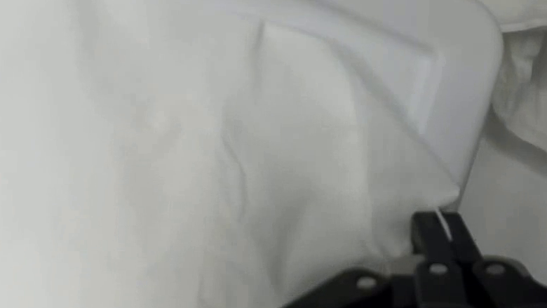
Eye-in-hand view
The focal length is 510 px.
Q: what depth is the white paper napkin @ (156, 169) at
A: roughly 6.5 inches
Q: what depth is the spot at (224, 270) at
A: roughly 6.3 inches
Q: what depth is the spot at (442, 31) at
A: roughly 6.6 inches
Q: what depth is the spot at (538, 15) at
A: roughly 8.7 inches
Q: what depth is the spot at (271, 48) at
A: roughly 6.7 inches
Q: what depth is the spot at (75, 113) at
A: roughly 6.5 inches
Q: Kindly provide the distance between the spot at (75, 113) and the white paper napkin @ (156, 169).
A: roughly 1.1 inches
Q: Estimate how far from the lens the spot at (382, 19) is.
A: roughly 6.6 inches
